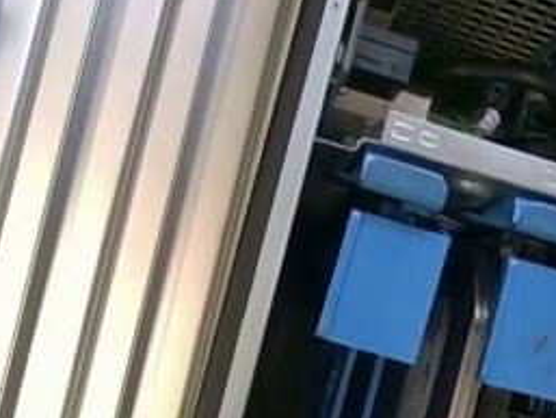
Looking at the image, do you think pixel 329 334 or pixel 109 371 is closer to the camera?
pixel 329 334

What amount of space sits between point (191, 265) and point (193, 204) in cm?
2.2

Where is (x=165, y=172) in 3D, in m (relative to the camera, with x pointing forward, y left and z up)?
(0.326, 0.040, 0.012)

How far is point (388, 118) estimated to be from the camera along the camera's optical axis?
167mm

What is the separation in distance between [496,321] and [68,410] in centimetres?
20.1

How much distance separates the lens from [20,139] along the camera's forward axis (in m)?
0.326

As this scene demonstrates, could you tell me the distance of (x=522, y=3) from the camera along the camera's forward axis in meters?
0.220

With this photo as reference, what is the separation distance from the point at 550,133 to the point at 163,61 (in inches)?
5.90

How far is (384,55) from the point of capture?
0.605ft

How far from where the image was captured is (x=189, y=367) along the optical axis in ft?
1.049

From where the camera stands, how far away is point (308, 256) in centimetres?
17.8

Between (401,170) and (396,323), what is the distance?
29mm

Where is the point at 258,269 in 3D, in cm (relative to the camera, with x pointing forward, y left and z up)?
(15.0, 0.3, -1.1)

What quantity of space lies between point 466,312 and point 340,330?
31 mm

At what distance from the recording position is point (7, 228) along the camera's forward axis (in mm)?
323

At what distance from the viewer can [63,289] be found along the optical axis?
1.054 feet

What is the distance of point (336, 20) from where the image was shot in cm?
15.5

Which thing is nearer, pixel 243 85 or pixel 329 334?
pixel 329 334

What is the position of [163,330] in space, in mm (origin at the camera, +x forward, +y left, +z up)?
(320, 41, -45)

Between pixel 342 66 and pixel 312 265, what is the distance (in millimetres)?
41
